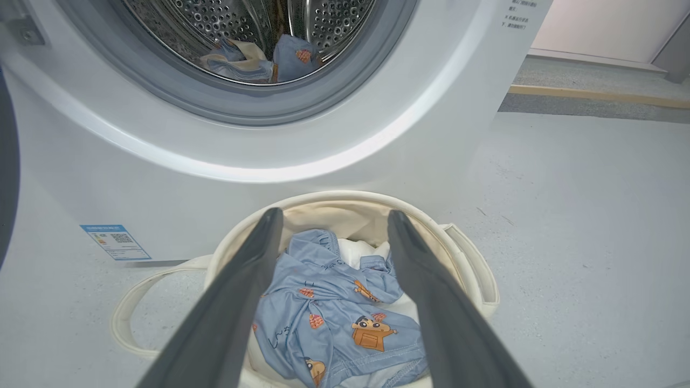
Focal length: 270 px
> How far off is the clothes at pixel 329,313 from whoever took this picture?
About 0.343 m.
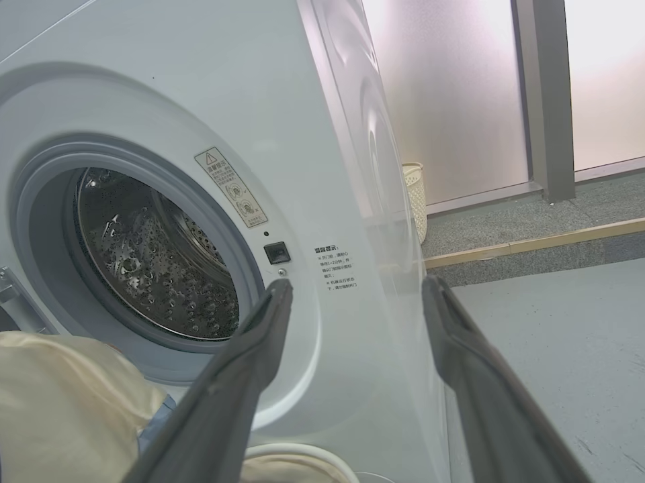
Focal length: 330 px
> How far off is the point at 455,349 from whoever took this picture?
About 0.082 m.
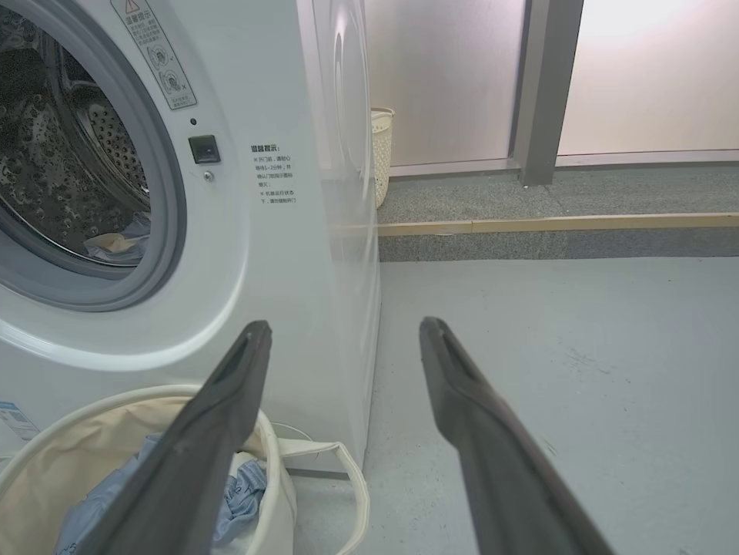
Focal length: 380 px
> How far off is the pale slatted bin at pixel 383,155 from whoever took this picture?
About 0.985 m.
